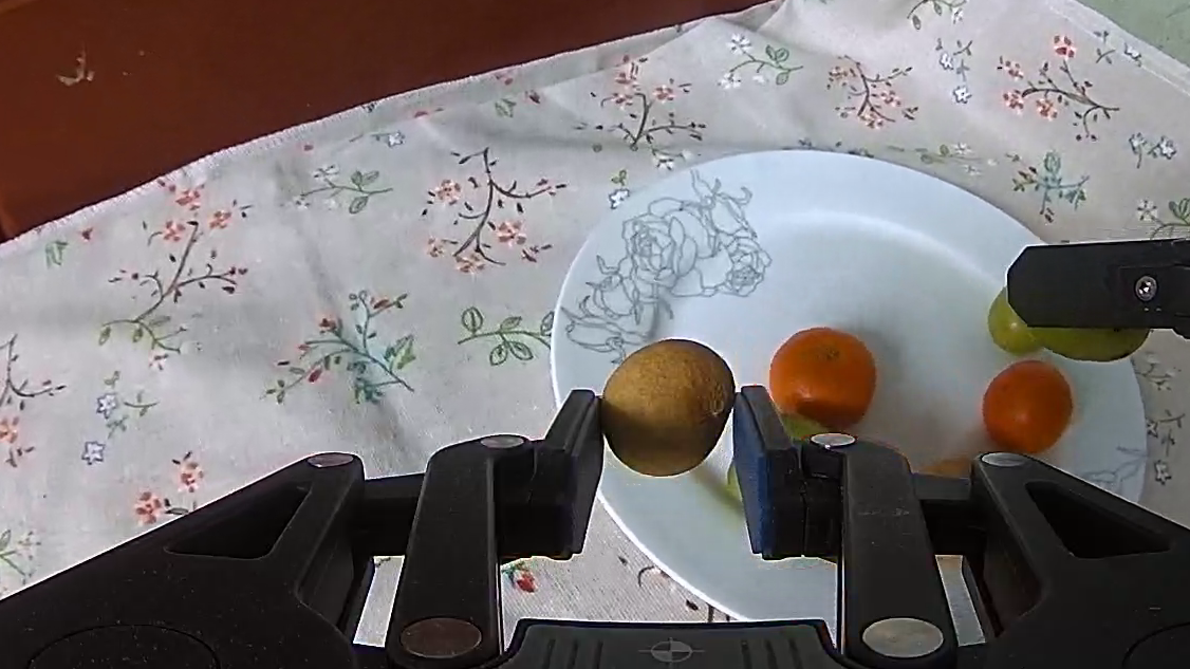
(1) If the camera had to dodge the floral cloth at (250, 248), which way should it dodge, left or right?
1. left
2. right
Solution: 2. right
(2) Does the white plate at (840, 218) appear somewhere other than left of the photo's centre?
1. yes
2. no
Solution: 1. yes
